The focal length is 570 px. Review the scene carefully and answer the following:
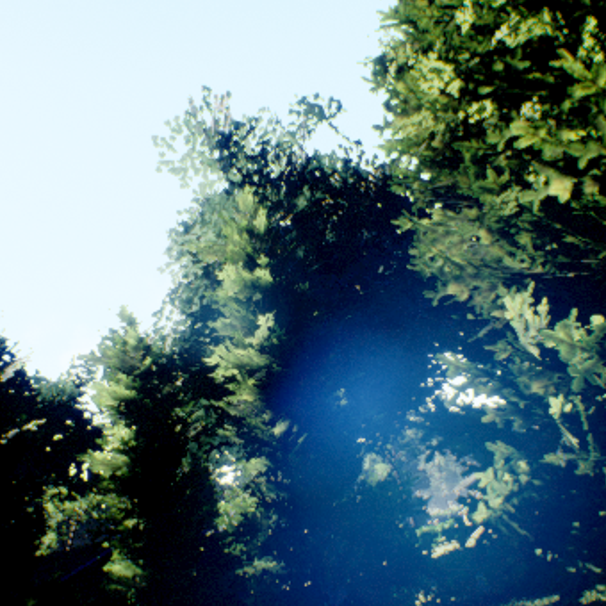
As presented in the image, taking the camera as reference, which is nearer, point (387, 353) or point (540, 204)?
point (540, 204)

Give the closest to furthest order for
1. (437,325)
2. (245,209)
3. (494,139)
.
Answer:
(494,139), (245,209), (437,325)

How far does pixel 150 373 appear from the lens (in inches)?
742

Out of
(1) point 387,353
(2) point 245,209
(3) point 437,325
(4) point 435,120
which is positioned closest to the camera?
(4) point 435,120

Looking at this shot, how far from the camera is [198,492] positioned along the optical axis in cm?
1858

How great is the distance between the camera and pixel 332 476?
18869 millimetres

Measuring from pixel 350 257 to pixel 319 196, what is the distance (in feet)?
13.0

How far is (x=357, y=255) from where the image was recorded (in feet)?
108

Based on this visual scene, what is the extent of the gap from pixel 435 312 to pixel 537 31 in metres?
7.98

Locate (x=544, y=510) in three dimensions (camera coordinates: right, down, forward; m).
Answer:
(6.23, 5.43, 14.56)

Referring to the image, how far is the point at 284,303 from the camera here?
67.1ft

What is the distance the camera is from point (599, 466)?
13927 mm

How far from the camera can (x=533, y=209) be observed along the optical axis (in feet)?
46.4

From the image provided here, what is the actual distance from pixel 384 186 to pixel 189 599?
2600 centimetres

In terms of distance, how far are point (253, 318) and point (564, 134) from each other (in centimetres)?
1118

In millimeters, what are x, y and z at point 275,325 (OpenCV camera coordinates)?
(-998, 856, 19753)

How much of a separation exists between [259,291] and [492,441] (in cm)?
941

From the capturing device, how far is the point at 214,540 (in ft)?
81.9

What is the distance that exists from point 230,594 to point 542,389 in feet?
33.7

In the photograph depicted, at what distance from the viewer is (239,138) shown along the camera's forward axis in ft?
98.1

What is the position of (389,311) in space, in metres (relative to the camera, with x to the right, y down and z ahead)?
(5.12, 0.64, 34.59)

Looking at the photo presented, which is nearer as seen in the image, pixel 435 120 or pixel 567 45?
pixel 567 45

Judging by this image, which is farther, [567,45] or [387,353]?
[387,353]
